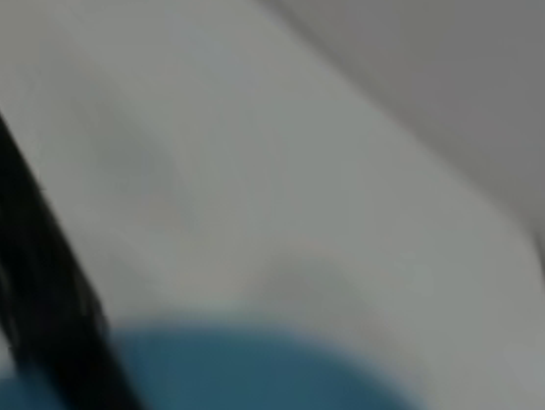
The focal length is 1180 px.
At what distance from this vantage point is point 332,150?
0.591m

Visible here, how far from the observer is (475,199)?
57.7cm

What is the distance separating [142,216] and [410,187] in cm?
13.1

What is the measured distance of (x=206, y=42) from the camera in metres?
0.652

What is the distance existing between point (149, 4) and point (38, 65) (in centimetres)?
8.7

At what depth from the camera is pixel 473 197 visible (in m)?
0.578

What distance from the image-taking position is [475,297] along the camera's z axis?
525mm

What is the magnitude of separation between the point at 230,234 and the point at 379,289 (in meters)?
0.071

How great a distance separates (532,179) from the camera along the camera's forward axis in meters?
0.557

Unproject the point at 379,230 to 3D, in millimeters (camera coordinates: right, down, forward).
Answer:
(49, 12, 550)

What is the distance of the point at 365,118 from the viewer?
0.614 metres

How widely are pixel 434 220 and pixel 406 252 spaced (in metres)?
0.028

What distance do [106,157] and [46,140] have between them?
32 mm

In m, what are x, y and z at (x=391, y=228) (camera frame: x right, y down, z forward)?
(0.054, 0.011, 0.552)

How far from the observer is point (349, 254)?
53.5 cm

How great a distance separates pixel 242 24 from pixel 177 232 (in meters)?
0.178

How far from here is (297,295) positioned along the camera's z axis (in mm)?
512

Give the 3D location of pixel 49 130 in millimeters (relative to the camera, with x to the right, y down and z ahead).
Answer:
(-109, -37, 579)
